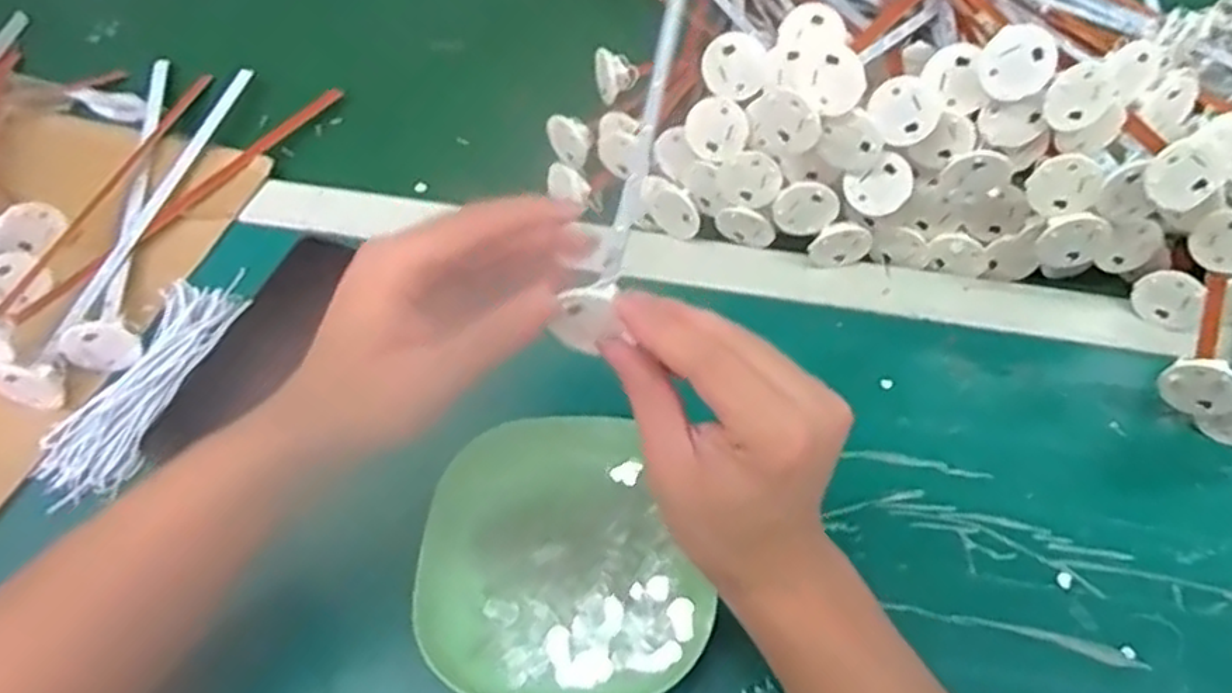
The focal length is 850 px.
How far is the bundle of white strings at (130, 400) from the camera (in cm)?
49.6
